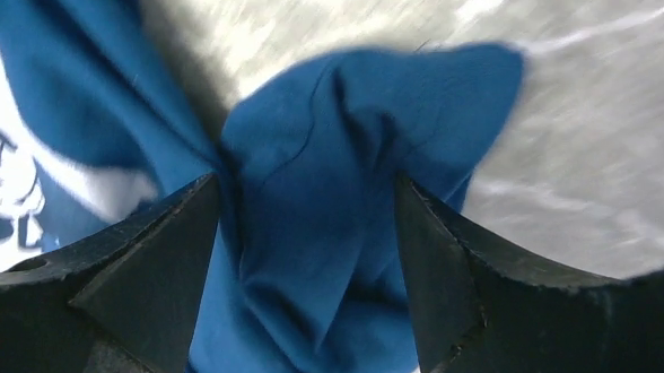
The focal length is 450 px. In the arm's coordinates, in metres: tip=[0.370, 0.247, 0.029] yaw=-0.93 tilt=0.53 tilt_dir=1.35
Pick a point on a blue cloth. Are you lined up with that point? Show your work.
Blue cloth: pixel (305, 321)
Spot straight below the gripper: (304, 185)
Offset right in the picture ≈ 0.007 m
Offset up in the picture ≈ -0.045 m
Picture right, in the arm's axes = (cos(yaw), sin(yaw)) = (cos(-0.93), sin(-0.93)) = (0.598, -0.802)
Picture up, in the arm's axes = (-sin(yaw), cos(yaw)) = (0.802, 0.598)
Move = offset right * picture right + offset up * picture up = 0.007 * (0.598, -0.802) + (-0.045) * (0.802, 0.598) = (-0.032, -0.033) m
New position = tip + move = (0.370, 0.247) + (-0.032, -0.033) = (0.338, 0.214) m
Distance to move = sqrt((-0.032)^2 + (-0.033)^2) = 0.046 m
Lined up (within 0.02 m)? 0.046 >= 0.02, so no
